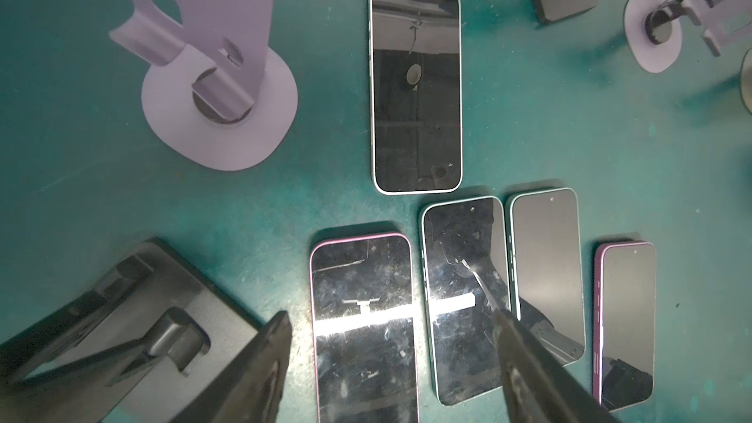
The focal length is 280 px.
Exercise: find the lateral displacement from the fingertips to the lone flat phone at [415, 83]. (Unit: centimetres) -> right: 2.1 cm
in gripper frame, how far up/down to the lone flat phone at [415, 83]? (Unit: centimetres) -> up: 4.9 cm
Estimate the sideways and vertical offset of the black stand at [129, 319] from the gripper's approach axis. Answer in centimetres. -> left: 14.5 cm, then down: 5.1 cm
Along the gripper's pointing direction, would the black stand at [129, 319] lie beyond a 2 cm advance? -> yes
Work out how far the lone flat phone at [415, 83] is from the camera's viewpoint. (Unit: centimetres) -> 21.0 cm
